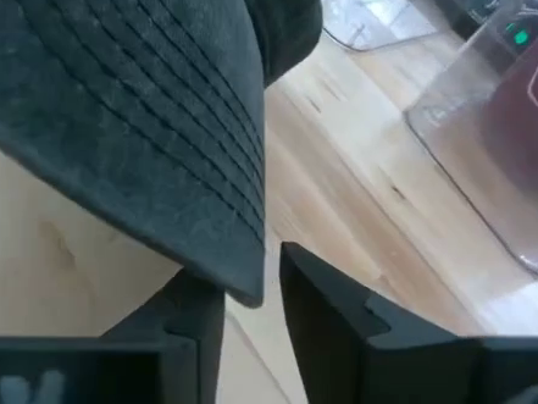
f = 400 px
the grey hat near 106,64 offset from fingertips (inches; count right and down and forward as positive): [-1.1, -2.0, -1.2]
